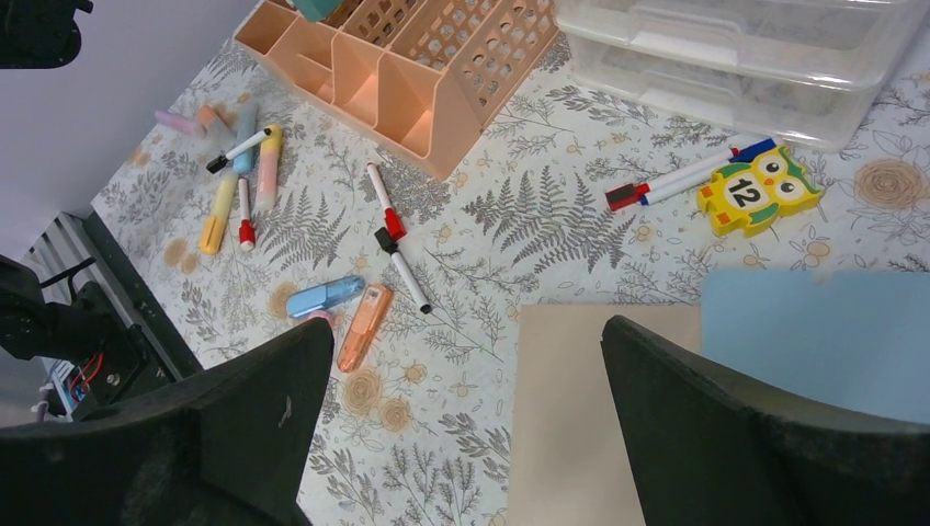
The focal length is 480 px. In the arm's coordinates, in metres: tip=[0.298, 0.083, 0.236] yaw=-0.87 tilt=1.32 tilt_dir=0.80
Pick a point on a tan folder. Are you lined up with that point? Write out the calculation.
Tan folder: pixel (581, 416)
Spot straight below the gripper: (588, 412)
Offset right in the picture ≈ -0.005 m
Offset up in the picture ≈ -0.003 m
Picture right, in the arm's axes = (cos(yaw), sin(yaw)) = (cos(-0.87), sin(-0.87)) = (0.645, -0.764)
Picture up, in the arm's axes = (-sin(yaw), cos(yaw)) = (0.764, 0.645)
Move = offset right * picture right + offset up * picture up = -0.005 * (0.645, -0.764) + (-0.003) * (0.764, 0.645) = (-0.006, 0.002) m
Target = tip + move = (0.298, 0.083) + (-0.006, 0.002) = (0.292, 0.085) m
Length of the move = sqrt((-0.006)^2 + 0.002^2) = 0.006 m
Lined up (within 0.02 m)? 0.006 < 0.02, so yes
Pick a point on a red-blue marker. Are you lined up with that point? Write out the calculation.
Red-blue marker: pixel (680, 181)
Spot straight below the gripper: (588, 412)
Offset right in the picture ≈ 0.090 m
Offset up in the picture ≈ 0.174 m
Picture right, in the arm's axes = (cos(yaw), sin(yaw)) = (cos(-0.87), sin(-0.87)) = (0.645, -0.764)
Picture up, in the arm's axes = (-sin(yaw), cos(yaw)) = (0.764, 0.645)
Move = offset right * picture right + offset up * picture up = 0.090 * (0.645, -0.764) + 0.174 * (0.764, 0.645) = (0.191, 0.043) m
Target = tip + move = (0.298, 0.083) + (0.191, 0.043) = (0.489, 0.126) m
Length of the move = sqrt(0.191^2 + 0.043^2) = 0.196 m
Lined up (within 0.02 m)? 0.196 >= 0.02, so no
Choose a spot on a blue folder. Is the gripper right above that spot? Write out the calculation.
Blue folder: pixel (813, 330)
Spot straight below the gripper: (588, 412)
Offset right in the picture ≈ 0.150 m
Offset up in the picture ≈ 0.046 m
Picture right, in the arm's axes = (cos(yaw), sin(yaw)) = (cos(-0.87), sin(-0.87)) = (0.645, -0.764)
Picture up, in the arm's axes = (-sin(yaw), cos(yaw)) = (0.764, 0.645)
Move = offset right * picture right + offset up * picture up = 0.150 * (0.645, -0.764) + 0.046 * (0.764, 0.645) = (0.132, -0.085) m
Target = tip + move = (0.298, 0.083) + (0.132, -0.085) = (0.430, -0.002) m
Length of the move = sqrt(0.132^2 + (-0.085)^2) = 0.157 m
Lined up (within 0.02 m)? 0.157 >= 0.02, so no
